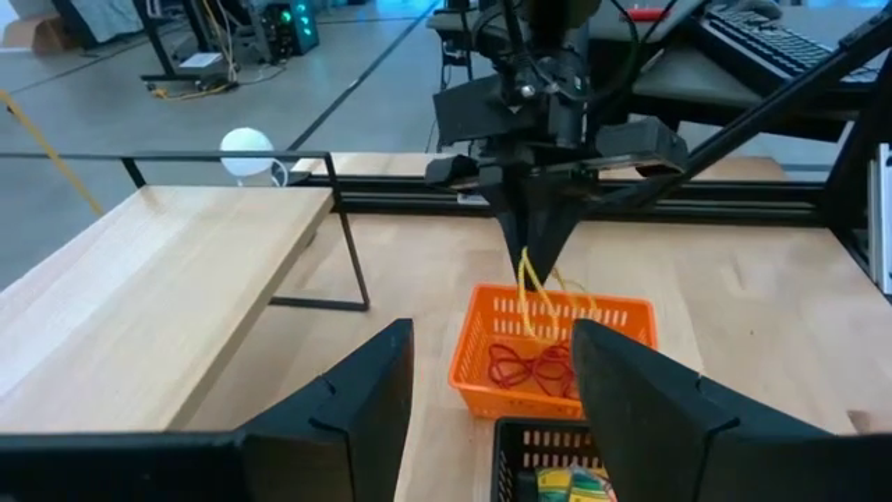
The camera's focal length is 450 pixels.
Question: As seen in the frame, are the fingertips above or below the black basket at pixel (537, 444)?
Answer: Above

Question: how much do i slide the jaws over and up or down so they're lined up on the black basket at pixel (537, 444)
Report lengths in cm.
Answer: Right by 5.1 centimetres; down by 17.7 centimetres

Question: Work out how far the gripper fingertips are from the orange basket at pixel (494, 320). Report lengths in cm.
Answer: 32.0 centimetres

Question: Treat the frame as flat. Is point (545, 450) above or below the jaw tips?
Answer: Below

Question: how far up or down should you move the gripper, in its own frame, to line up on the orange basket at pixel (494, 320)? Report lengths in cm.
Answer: Down by 14.7 centimetres

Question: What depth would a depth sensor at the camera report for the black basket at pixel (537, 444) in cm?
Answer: 31.6 centimetres

